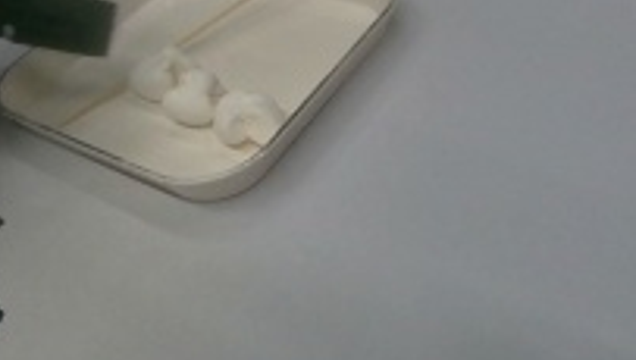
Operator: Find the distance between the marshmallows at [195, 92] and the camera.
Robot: About 11.1 in.
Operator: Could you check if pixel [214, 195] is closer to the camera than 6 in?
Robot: No.
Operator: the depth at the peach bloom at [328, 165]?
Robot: Peach bloom not found.
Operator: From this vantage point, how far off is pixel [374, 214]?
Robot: About 9.5 in.
